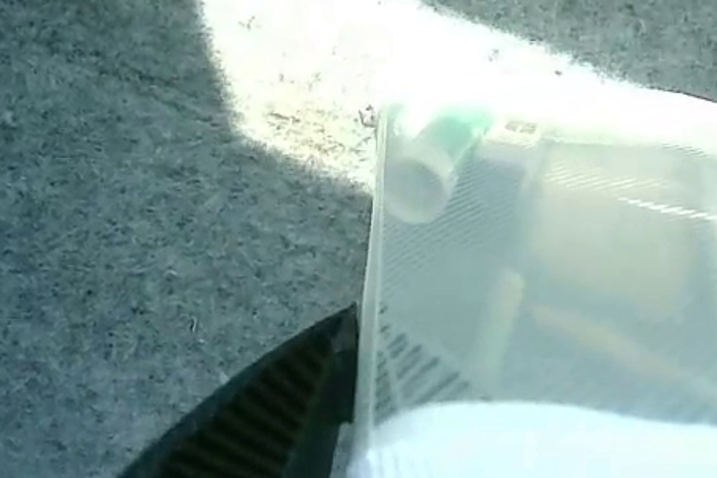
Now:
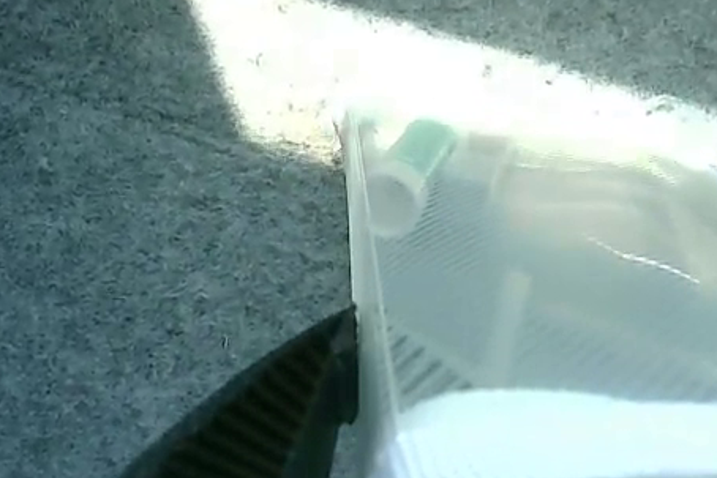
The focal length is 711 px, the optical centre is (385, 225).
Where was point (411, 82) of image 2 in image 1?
[413, 61]
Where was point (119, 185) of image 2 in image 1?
[88, 147]
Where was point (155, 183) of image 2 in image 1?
[129, 148]
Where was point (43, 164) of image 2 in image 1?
[6, 118]
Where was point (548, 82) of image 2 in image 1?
[558, 73]
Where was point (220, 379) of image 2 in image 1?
[187, 365]
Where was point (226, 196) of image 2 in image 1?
[205, 168]
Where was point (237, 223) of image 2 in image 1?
[215, 197]
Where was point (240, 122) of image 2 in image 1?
[226, 89]
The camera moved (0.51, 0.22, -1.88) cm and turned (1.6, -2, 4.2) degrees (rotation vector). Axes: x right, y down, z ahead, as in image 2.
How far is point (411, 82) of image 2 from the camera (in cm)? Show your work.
In image 1: (413, 61)
Lens distortion: small
With the camera's turn undone = (413, 61) rotated by (-1.6, 2, -4.2) degrees = (426, 79)
Parallax in x = 426 - 411 = 15 px
Pixels from centre = 426 - 385 = 41 px
Depth = (focal length * move right - pixels from centre * move ahead) / parallax = (711 * 0.51 - 41 * (-1.88)) / 15 = (362.61 - (-77.08)) / 15 = 439.69 / 15 = 29.3 cm
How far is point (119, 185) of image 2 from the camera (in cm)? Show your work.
In image 1: (88, 147)
Lens distortion: small
With the camera's turn undone = (88, 147) rotated by (-1.6, 2, -4.2) degrees = (113, 189)
Parallax in x = 113 - 119 = -6 px, too small to triangulate
Estimated depth: about 28.6 cm
